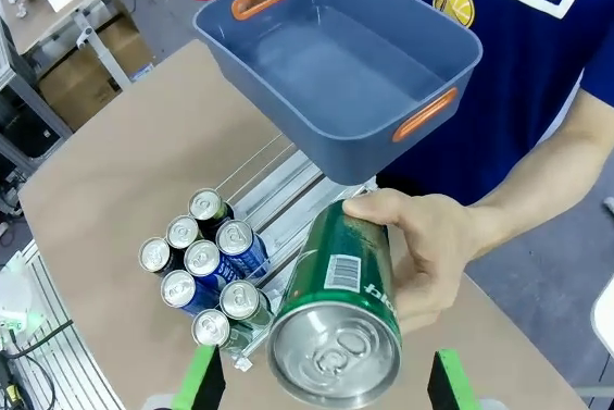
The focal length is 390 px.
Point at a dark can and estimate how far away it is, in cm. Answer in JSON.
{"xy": [239, 243], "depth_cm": 52.3}
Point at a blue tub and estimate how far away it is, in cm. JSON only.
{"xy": [350, 63], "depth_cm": 43.4}
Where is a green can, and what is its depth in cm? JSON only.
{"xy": [331, 331], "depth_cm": 18.9}
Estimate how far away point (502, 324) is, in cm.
59.6
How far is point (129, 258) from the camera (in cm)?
67.9
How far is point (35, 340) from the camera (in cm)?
77.5
